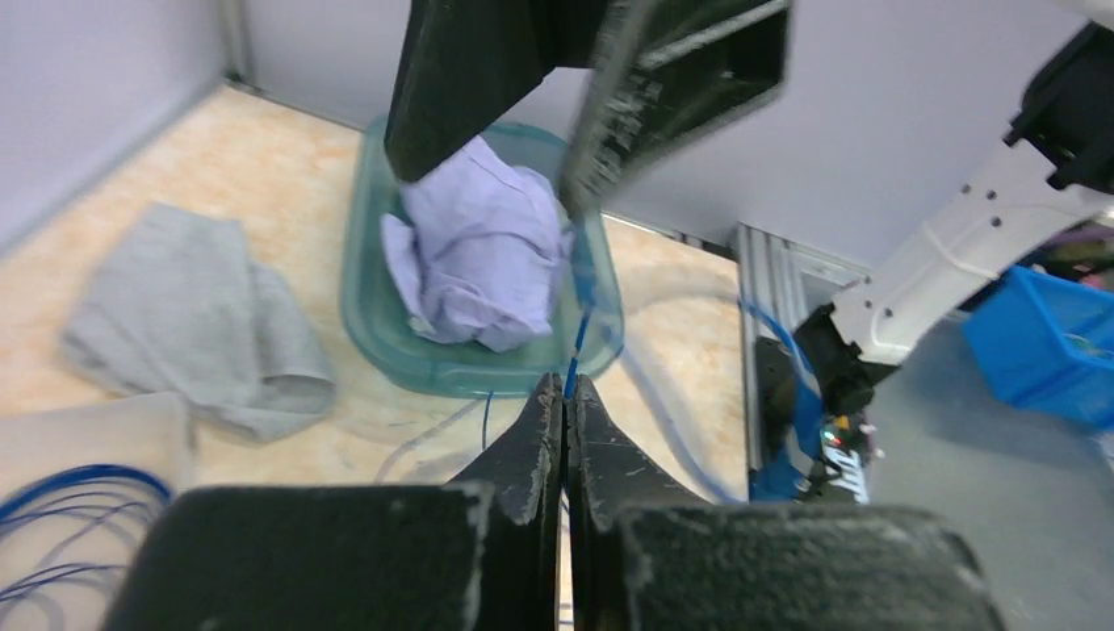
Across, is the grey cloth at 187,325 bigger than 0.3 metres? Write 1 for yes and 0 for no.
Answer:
0
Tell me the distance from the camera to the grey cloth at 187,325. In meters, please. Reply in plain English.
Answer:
0.449 metres.
